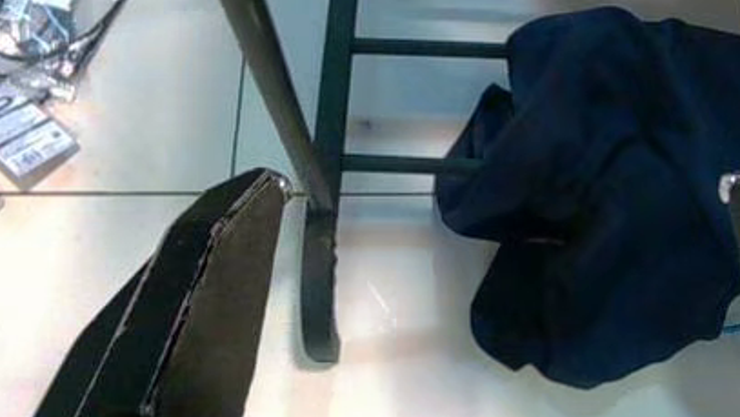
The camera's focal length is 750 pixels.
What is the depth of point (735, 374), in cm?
71.3
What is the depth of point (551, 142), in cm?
63.1
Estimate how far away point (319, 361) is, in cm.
66.7
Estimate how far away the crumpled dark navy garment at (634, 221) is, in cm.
69.2
